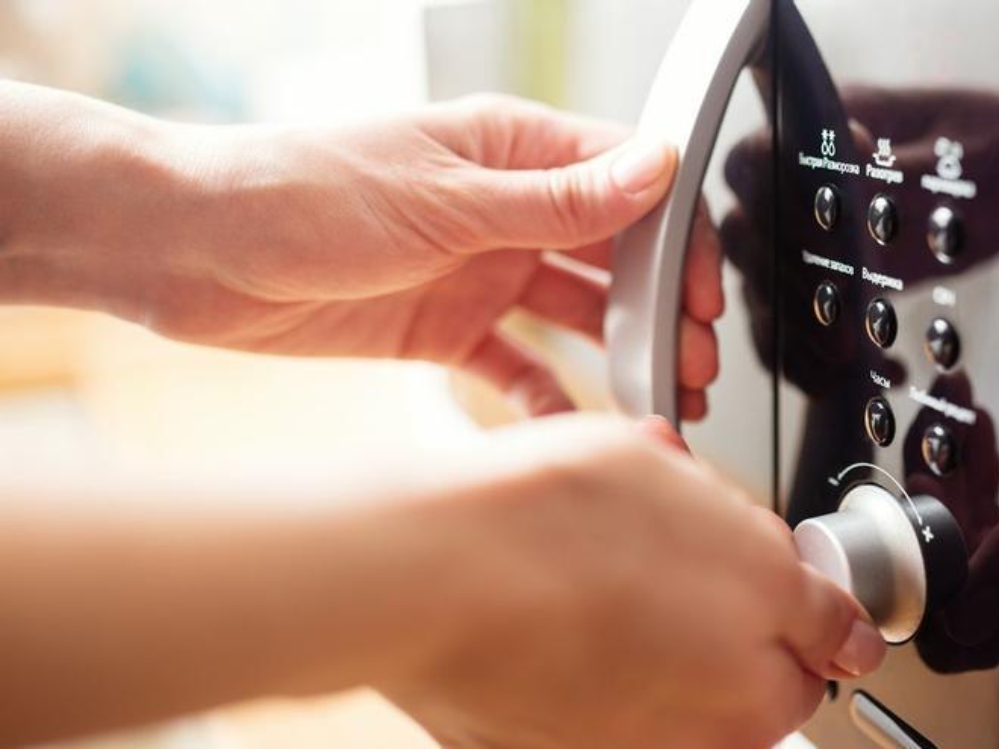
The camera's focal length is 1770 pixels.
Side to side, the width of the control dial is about 4.2 cm.
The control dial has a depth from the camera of 46.4 cm.
